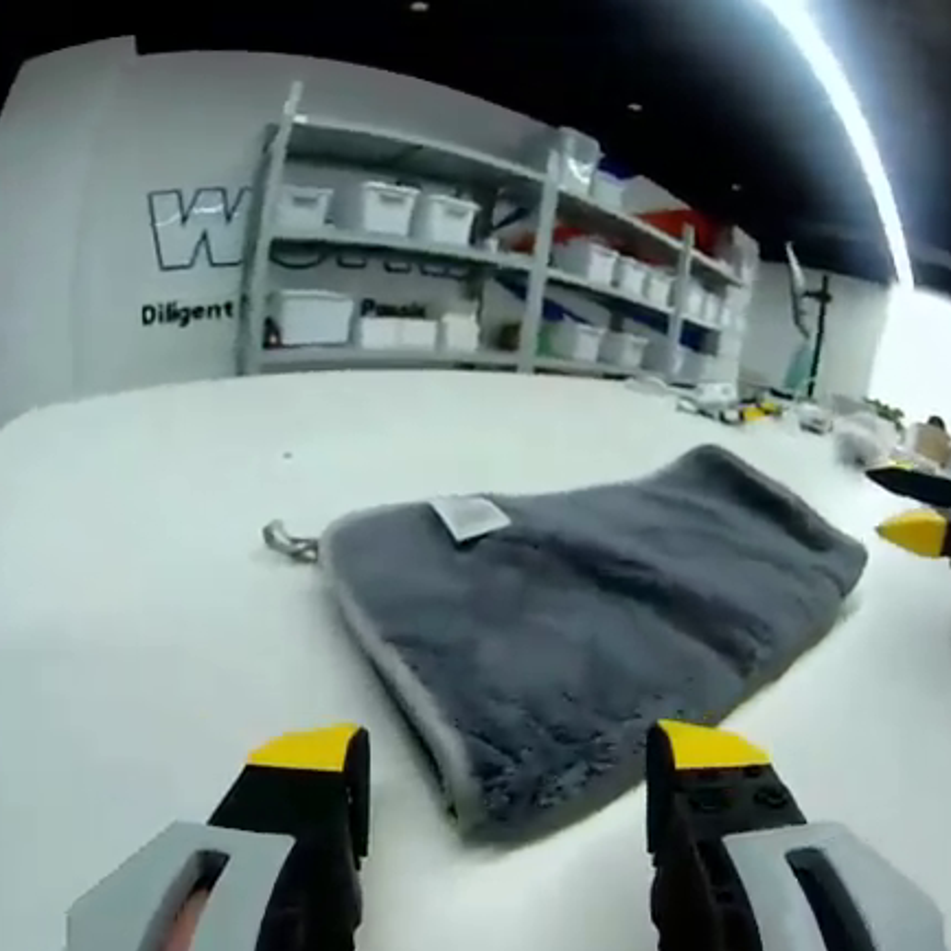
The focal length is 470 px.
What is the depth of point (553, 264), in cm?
293.4
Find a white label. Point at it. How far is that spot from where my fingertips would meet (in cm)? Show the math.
Where the fingertips would meet: pixel (491, 704), depth ≈ 12.4 cm
White label: pixel (472, 516), depth ≈ 24.7 cm
Ahead = object depth - fingertip depth = 24.7 - 12.4 = 12.3 cm
Right of the fingertips ≈ -1.2 cm
Down from the fingertips ≈ -5.5 cm
Straight-line distance = √(ahead² + right² + down²) = √(12.3² + (-1.2)² + (-5.5)²) = 13.5 cm
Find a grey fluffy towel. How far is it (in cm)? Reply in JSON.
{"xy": [533, 645], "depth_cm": 16.7}
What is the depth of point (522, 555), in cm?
22.1
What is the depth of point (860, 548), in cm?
27.7
